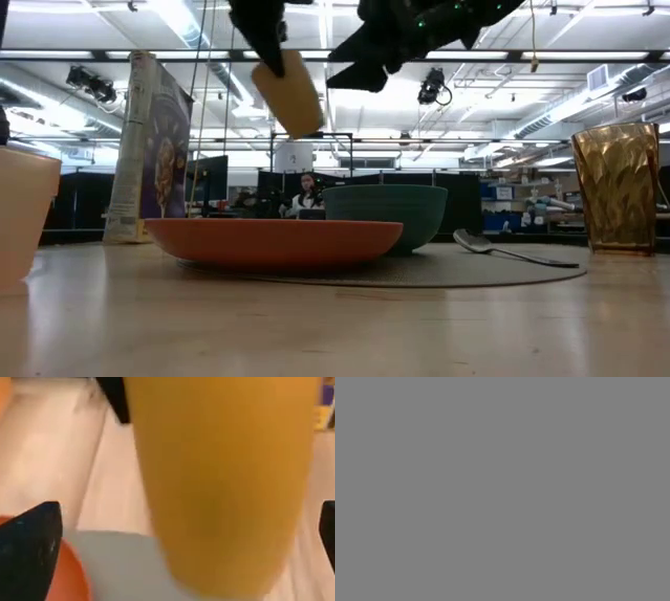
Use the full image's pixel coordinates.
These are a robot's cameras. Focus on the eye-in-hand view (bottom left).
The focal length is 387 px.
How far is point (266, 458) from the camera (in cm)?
12.8
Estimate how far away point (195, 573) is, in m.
0.157
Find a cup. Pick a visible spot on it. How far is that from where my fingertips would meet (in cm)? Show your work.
Where the fingertips would meet: at (196, 516), depth ≈ 10.9 cm
Cup: at (221, 459), depth ≈ 12.8 cm
Ahead = object depth - fingertip depth = 12.8 - 10.9 = 1.9 cm
Right of the fingertips ≈ 1.0 cm
Down from the fingertips ≈ -1.6 cm
Distance = sqrt(ahead^2 + right^2 + down^2) = sqrt(1.9^2 + 1.0^2 + (-1.6)^2) = 2.7 cm
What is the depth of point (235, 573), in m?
0.151
